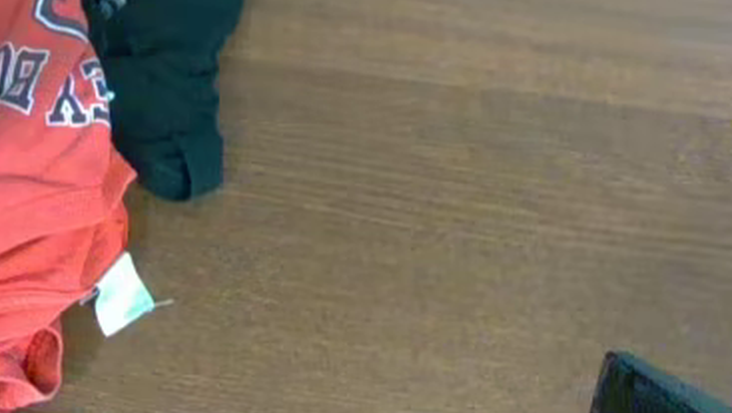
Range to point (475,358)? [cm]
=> 37.9 centimetres, roughly.
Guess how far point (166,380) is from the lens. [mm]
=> Approximately 353 millimetres.
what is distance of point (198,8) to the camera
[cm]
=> Point (198,8) sits about 39.7 centimetres away.
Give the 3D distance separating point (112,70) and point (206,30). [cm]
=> Approximately 6.4 centimetres.
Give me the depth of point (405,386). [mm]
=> Estimated at 369 millimetres.
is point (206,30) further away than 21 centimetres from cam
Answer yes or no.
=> yes
